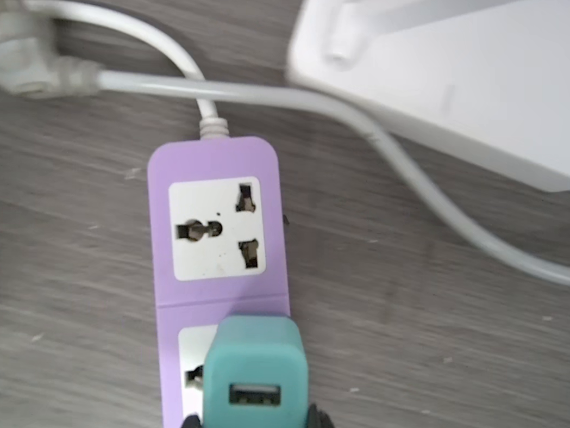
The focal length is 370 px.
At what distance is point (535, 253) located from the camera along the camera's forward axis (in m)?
0.173

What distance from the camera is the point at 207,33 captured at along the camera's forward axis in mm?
166

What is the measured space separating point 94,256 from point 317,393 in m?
0.114

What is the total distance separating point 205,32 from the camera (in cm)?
16.6

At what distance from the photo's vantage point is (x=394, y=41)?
14.7 centimetres

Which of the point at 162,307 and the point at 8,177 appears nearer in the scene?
the point at 162,307

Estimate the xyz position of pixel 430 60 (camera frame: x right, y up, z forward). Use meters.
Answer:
(0.056, 0.056, 0.148)

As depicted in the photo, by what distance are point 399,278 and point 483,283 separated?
0.126 ft

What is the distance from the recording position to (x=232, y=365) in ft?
0.284

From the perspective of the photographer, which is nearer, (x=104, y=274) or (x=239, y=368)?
(x=239, y=368)

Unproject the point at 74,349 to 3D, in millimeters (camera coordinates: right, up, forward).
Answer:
(-93, -55, 153)

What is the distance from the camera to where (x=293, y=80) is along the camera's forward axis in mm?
159

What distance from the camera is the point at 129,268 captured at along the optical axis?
0.157m

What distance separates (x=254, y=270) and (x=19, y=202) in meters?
0.112

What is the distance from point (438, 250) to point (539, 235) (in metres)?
0.047

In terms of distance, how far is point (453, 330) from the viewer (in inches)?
6.61

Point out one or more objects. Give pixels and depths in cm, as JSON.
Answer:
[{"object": "smooth teal cube adapter", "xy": [255, 362], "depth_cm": 8.7}, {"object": "flat purple power strip", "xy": [219, 231], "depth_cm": 13.0}]
